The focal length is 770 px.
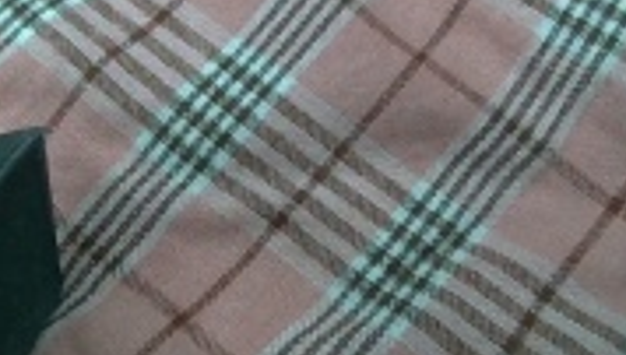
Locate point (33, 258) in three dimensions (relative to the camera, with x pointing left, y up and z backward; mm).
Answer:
(29, -8, -81)

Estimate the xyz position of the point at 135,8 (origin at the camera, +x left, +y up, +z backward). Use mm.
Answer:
(28, 26, -117)

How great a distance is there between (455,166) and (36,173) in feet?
0.184

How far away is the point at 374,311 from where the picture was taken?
0.334 feet

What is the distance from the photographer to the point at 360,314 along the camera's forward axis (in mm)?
102

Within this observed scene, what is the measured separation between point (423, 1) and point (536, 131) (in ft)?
0.087

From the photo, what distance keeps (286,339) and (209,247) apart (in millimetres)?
16

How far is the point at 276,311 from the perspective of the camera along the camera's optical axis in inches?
4.02

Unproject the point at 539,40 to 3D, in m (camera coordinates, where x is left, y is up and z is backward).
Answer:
(-0.034, 0.021, -0.114)

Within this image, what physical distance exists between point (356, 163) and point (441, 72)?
19mm

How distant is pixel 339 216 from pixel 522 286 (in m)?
0.026

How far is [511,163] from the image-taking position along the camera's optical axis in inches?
4.25

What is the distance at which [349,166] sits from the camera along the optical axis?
4.26 inches

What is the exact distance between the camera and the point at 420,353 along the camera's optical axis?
100mm

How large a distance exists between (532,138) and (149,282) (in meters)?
0.057

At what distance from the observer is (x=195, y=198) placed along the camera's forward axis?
10.7 centimetres

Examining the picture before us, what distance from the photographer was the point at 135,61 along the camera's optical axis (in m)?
0.114

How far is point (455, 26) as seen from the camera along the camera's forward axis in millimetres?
115
